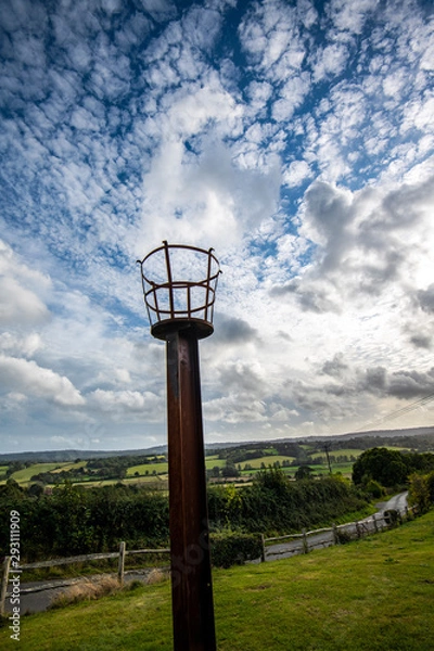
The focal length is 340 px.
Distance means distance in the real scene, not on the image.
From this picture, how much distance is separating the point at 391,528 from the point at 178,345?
26335mm

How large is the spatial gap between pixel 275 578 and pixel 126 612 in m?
4.83

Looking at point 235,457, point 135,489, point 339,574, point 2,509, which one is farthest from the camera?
point 235,457

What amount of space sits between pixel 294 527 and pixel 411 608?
23864 mm

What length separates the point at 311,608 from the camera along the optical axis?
24.9ft

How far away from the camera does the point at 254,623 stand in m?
6.99

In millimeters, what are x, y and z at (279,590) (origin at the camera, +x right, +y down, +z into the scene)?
(1680, 7143, 9266)

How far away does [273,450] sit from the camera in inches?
2958

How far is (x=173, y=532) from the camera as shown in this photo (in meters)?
3.20

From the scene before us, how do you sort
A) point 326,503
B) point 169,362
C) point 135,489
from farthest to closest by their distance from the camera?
point 326,503, point 135,489, point 169,362

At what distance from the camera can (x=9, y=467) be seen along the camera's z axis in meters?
42.6

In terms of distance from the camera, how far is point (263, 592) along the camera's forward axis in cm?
920

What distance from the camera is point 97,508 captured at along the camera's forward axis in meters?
20.9

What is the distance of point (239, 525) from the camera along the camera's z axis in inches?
984

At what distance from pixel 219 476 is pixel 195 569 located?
36.3 meters

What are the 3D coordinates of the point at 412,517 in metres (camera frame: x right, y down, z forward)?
(14.86, 14.53, 26.11)

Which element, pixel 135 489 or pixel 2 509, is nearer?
pixel 2 509

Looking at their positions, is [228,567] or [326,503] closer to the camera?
[228,567]

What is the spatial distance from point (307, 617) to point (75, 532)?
1682cm

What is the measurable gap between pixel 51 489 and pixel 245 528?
13.7 metres

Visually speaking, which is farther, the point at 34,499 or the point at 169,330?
the point at 34,499

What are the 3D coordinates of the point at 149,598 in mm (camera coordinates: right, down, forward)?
(-1901, 7651, 9648)

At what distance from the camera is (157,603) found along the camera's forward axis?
9000mm
